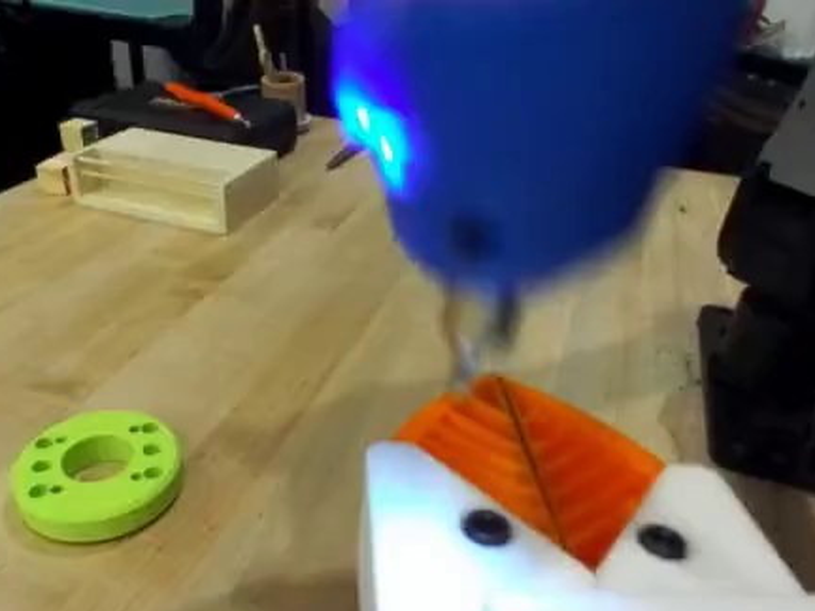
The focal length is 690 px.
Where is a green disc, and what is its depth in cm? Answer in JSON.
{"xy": [95, 478], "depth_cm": 38.4}
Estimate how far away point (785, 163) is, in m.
0.386
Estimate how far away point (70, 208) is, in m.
0.713
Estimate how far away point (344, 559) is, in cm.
34.8
